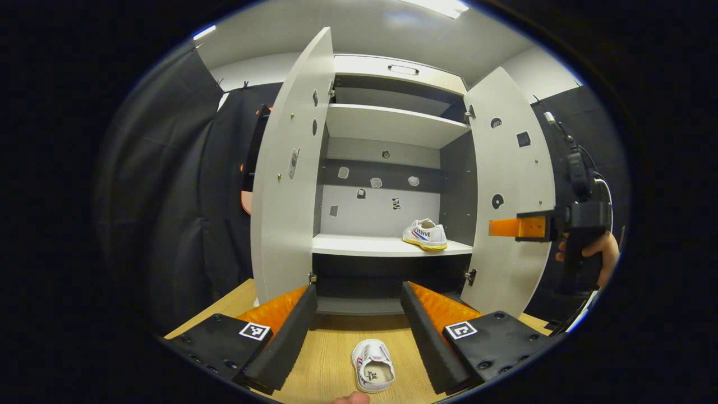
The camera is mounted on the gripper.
viewer distance to the spot at pixel column 386, row 266	673 mm
viewer distance to the spot at pixel column 422, row 218	700 mm
viewer distance to the spot at pixel column 373, row 333	452 mm
viewer distance to the spot at pixel column 340, row 155	663 mm
